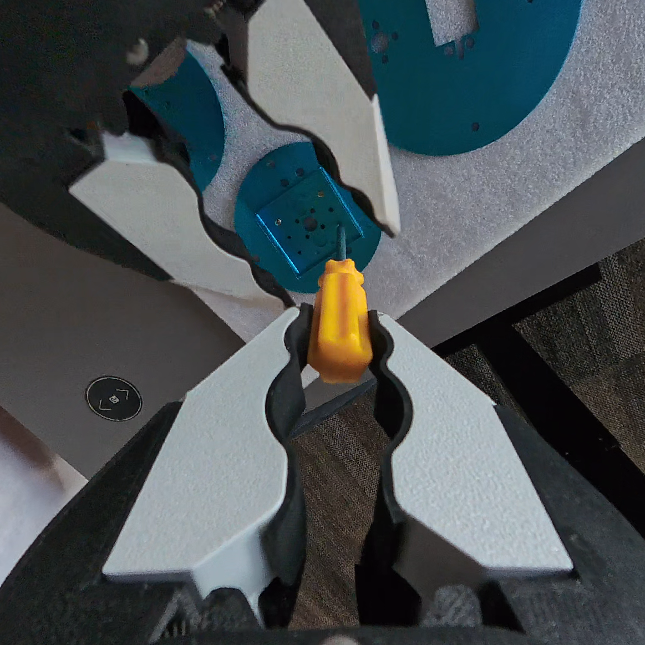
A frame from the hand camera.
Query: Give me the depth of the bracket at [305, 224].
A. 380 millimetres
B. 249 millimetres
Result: B
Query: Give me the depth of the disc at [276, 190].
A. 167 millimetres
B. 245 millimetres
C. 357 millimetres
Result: B
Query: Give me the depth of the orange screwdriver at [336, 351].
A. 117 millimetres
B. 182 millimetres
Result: A
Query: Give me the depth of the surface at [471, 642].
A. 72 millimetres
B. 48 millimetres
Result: B
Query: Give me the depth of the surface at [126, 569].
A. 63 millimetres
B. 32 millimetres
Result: A
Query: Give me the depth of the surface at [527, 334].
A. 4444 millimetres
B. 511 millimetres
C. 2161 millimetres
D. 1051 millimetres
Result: D
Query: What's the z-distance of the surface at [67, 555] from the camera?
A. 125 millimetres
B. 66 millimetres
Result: B
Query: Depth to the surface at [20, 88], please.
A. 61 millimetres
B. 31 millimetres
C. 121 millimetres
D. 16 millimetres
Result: A
